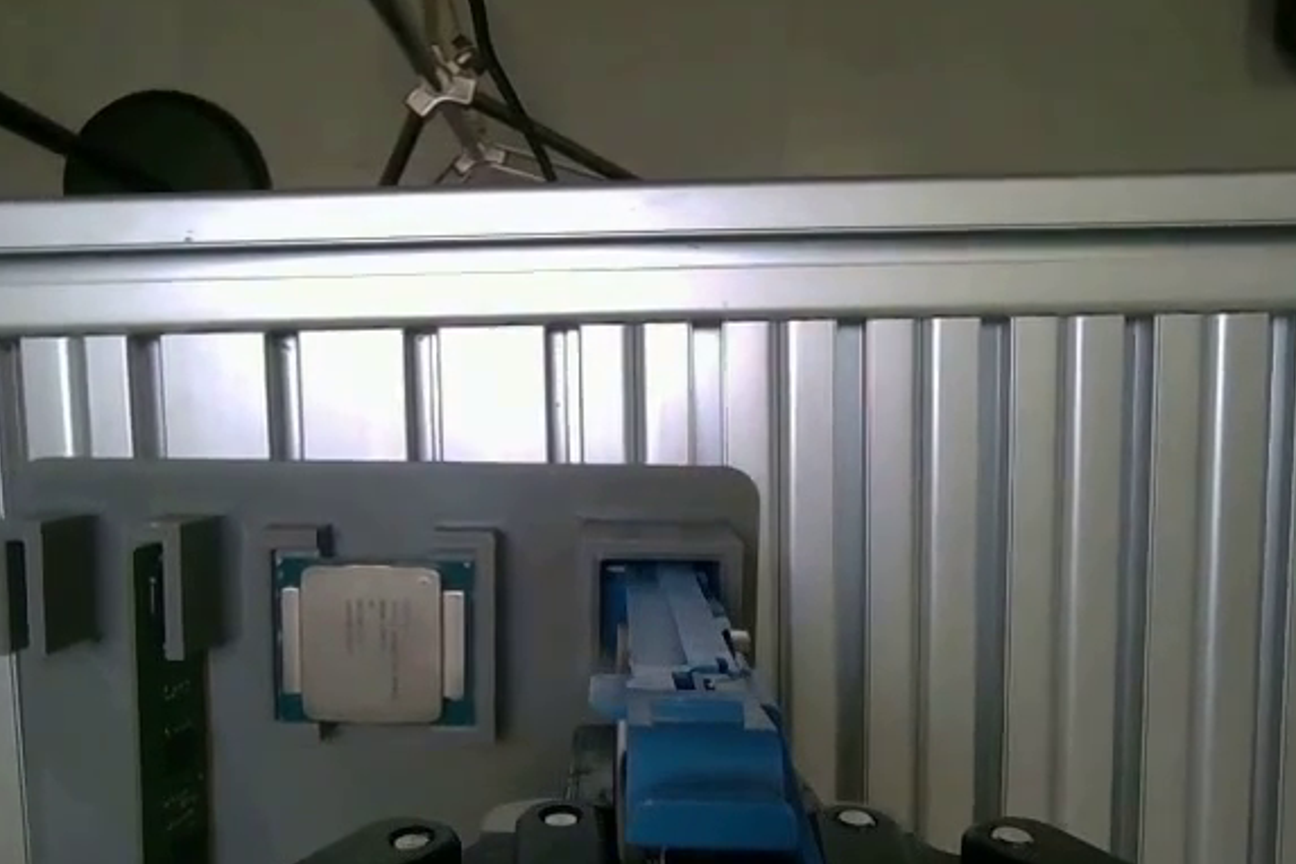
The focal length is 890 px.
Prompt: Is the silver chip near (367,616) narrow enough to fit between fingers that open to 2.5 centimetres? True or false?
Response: False.

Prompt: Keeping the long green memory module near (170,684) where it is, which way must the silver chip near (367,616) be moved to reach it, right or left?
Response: Left.

